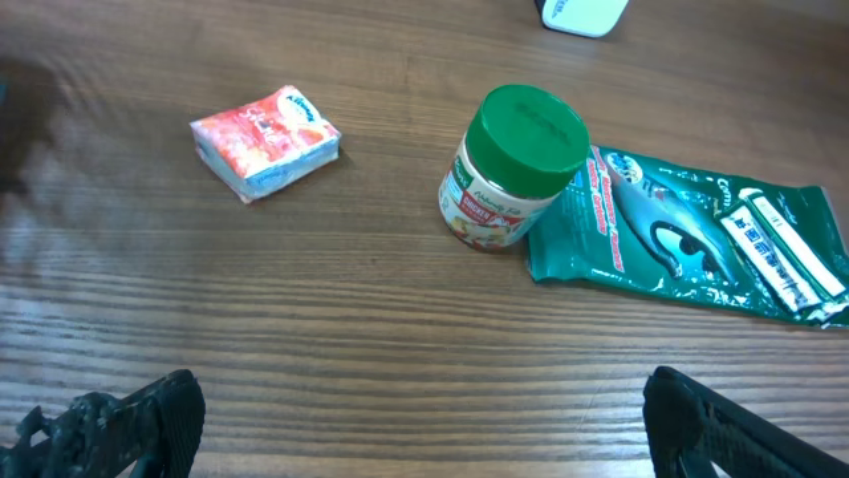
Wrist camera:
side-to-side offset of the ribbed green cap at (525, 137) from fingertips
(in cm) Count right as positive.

+5.4

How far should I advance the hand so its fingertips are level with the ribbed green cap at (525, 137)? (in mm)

159

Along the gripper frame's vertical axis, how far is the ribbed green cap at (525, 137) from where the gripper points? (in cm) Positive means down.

-2.0

